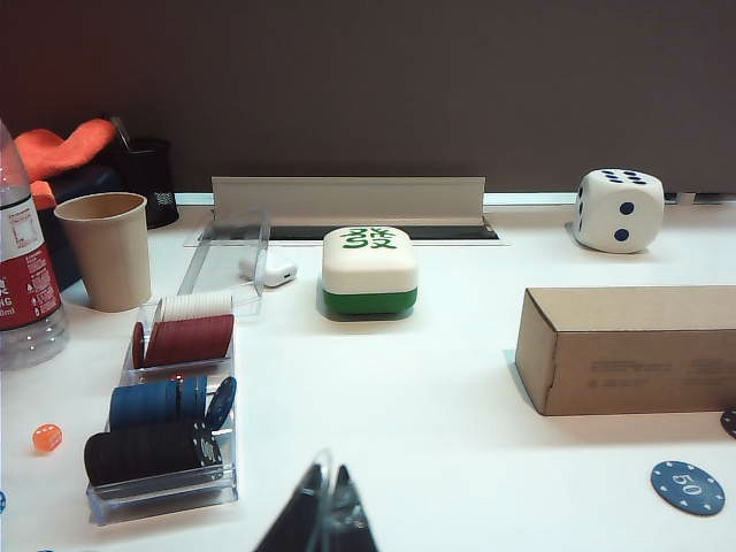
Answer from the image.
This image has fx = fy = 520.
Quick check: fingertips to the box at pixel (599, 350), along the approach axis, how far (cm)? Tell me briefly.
21.1 cm ahead.
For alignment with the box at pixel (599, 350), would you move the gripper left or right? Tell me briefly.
Should be right.
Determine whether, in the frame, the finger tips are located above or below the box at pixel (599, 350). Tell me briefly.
In the frame, the finger tips are below the box at pixel (599, 350).
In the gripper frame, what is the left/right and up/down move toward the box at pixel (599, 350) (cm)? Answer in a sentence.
Shift 15.1 cm to the right and 12.7 cm down.
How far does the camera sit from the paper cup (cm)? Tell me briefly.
Close to 44.8 cm.
